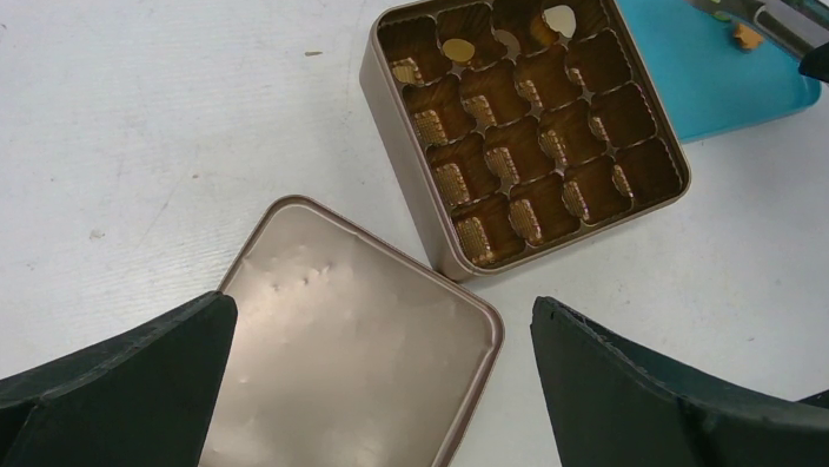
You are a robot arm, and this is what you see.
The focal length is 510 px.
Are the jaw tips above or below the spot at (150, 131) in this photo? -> below
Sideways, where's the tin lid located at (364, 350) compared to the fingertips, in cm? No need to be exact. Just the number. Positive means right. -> -2
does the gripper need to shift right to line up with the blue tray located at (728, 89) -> yes
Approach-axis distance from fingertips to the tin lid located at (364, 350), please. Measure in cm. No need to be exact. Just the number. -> 8
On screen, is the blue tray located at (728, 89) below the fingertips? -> no
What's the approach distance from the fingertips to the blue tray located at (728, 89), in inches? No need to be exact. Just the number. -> 12
